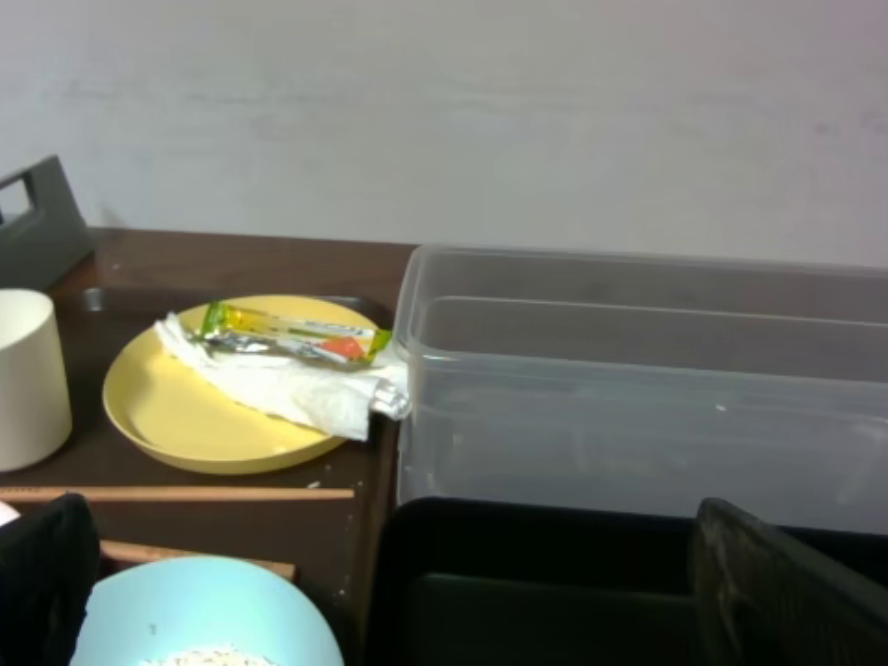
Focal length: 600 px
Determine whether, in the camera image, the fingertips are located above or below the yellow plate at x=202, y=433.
The fingertips appear below the yellow plate at x=202, y=433 in the camera image.
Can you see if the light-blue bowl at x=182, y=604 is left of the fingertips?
Yes.
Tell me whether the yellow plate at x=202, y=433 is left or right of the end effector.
Left, that's it.
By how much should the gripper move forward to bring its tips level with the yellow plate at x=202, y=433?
I'd say 23.0 cm.
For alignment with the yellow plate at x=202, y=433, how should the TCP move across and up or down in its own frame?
To center the yellow plate at x=202, y=433 on the tool axis, the gripper moves 11.1 cm left and 13.5 cm down.
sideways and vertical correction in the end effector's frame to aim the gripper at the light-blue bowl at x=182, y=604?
The gripper should go 7.9 cm left and 12.1 cm down.
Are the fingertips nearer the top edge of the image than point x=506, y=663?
Yes.
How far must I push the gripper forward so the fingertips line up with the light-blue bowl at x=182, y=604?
Approx. 9.4 cm.
